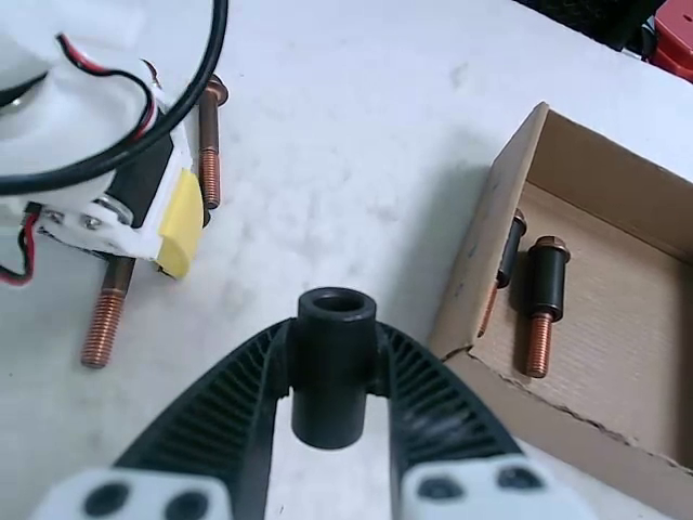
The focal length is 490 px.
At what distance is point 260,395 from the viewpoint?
10.0cm

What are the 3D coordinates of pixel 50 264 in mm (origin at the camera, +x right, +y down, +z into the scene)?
(-128, 2, 206)

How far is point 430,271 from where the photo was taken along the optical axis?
10.00 inches

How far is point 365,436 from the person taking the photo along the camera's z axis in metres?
0.206

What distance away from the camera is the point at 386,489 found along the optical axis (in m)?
0.197

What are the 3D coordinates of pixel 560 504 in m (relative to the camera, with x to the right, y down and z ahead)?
(0.030, 0.036, 0.072)

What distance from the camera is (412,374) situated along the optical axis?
10.7 cm

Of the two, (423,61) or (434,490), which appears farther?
(423,61)

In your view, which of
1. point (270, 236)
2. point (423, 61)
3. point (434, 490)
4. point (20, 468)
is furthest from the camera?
point (423, 61)

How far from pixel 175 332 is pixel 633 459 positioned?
0.623 ft

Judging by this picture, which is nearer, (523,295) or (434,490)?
(434,490)

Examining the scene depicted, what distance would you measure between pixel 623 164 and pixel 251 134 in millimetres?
200

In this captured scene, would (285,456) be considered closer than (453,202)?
Yes

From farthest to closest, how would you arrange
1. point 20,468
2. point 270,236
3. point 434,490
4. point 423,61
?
point 423,61 > point 270,236 > point 20,468 > point 434,490

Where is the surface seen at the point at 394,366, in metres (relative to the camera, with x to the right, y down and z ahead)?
(0.009, 0.024, 0.109)

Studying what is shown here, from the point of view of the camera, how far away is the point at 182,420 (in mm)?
92

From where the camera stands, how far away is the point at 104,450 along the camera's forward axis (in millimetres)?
179

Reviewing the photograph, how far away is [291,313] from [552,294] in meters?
0.127

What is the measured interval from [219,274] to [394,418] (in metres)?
0.149

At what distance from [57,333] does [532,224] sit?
24.5 cm

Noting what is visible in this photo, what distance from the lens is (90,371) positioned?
190 millimetres

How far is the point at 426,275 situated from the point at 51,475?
0.178 m

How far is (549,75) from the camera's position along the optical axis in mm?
369
